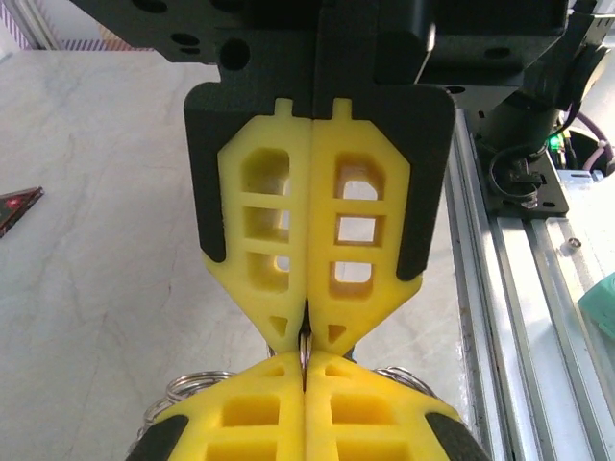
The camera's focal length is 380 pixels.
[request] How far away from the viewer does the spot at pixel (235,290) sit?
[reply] About 90mm
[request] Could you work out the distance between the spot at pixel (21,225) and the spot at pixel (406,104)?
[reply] About 435mm
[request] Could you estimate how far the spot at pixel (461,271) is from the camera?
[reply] About 319mm
